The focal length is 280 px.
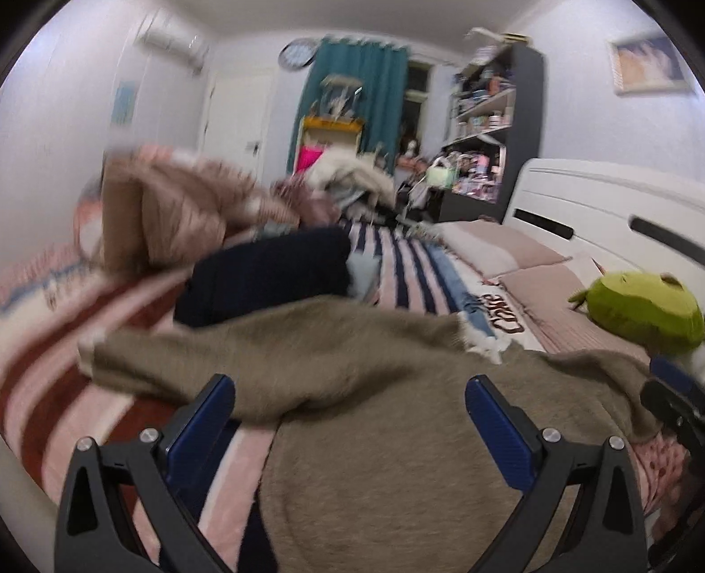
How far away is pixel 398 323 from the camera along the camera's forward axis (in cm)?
39.0

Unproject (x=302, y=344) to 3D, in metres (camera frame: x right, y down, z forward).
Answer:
(-0.060, 0.069, 0.318)

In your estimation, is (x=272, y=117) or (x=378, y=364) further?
(x=272, y=117)

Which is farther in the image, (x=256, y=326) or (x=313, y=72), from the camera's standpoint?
(x=313, y=72)

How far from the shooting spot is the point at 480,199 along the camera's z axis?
1446 millimetres

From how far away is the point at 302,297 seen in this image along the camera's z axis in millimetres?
358

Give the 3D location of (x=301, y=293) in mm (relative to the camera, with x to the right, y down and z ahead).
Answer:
(-68, 9, 360)

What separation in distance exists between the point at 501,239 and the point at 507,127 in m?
0.857

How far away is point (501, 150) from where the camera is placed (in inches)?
57.89

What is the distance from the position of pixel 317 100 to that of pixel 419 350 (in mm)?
3008

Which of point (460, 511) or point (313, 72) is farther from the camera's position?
point (313, 72)

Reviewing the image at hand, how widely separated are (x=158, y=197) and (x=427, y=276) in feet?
2.458

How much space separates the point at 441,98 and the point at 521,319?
303.4cm

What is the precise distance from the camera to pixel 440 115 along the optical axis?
8.520 feet

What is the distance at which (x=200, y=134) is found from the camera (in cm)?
269.3

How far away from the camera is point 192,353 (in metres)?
0.290

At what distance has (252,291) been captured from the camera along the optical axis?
1.202 ft
